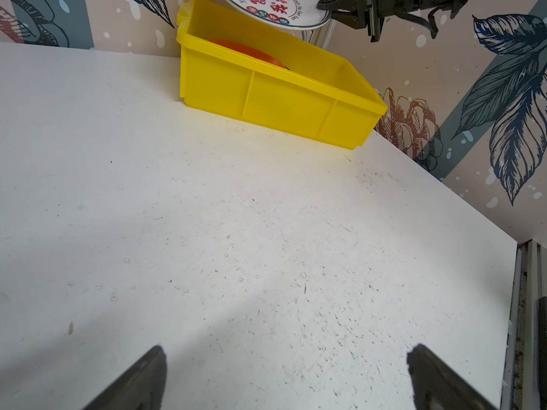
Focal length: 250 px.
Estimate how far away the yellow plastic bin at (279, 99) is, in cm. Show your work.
Actual size ≈ 35.2 cm
Edge pixels: (180, 48), (384, 102)
Size in the image = √((384 - 180)² + (102 - 48)²) = 211 px
Depth = focal length · actual size / size in the image = 250 · 35.2 / 211 = 41.7 cm
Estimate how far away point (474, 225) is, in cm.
49.9
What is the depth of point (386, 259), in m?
0.34
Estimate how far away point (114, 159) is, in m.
0.28
